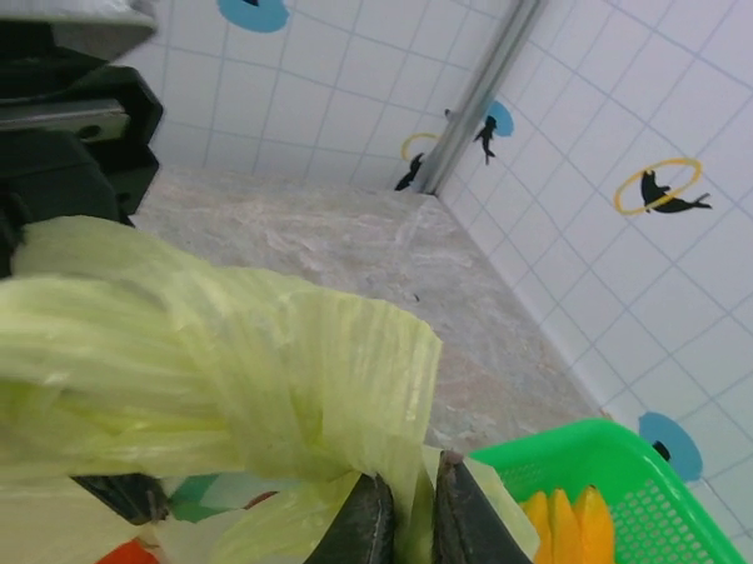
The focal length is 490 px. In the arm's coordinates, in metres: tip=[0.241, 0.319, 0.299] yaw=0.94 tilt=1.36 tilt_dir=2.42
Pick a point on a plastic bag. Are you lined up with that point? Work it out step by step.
Plastic bag: at (227, 363)
Spot straight below the gripper: below the image
Offset right in the image ≈ -0.041 m
Offset up in the image ≈ 0.010 m
Image right, in the arm's axes = (cos(yaw), sin(yaw)) = (cos(0.94), sin(0.94)) = (0.590, 0.808)
Image up, in the arm's axes = (-sin(yaw), cos(yaw)) = (-0.808, 0.590)
Move = offset right × image right + offset up × image up = -0.041 × (0.590, 0.808) + 0.010 × (-0.808, 0.590) = (-0.032, -0.027) m
Target = tip + move = (0.241, 0.319) + (-0.032, -0.027) = (0.209, 0.292) m
Length of the move = √((-0.032)² + (-0.027)²) = 0.042 m
Lined up (within 0.02 m)? 0.042 ≥ 0.02, so no
